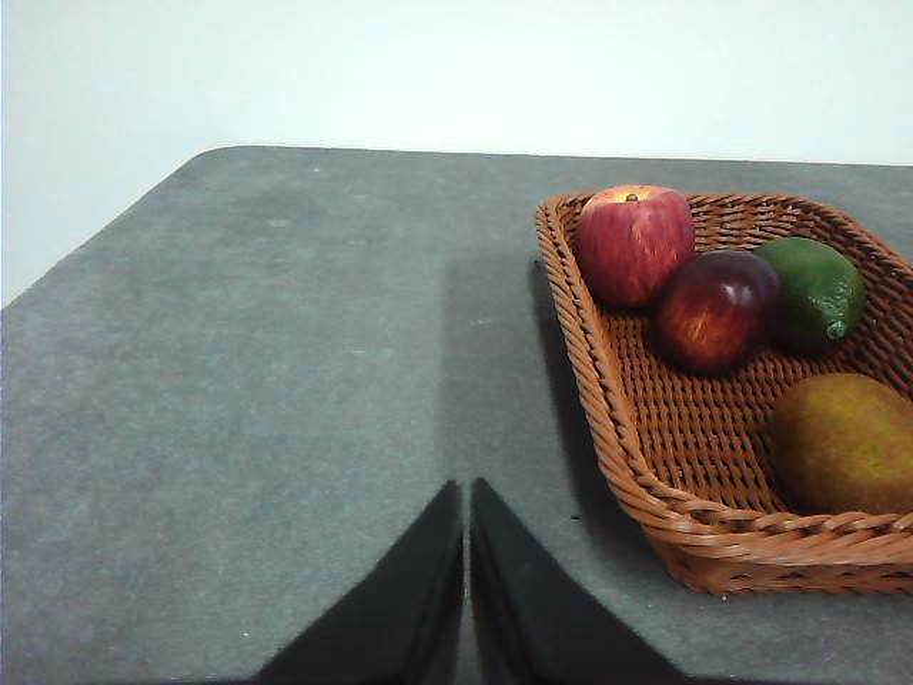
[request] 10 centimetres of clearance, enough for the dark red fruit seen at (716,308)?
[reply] Yes
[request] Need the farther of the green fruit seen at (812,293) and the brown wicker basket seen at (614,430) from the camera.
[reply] The green fruit
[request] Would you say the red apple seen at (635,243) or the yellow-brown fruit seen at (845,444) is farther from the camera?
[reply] The red apple
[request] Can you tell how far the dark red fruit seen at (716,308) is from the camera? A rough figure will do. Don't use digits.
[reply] Thirty-one centimetres
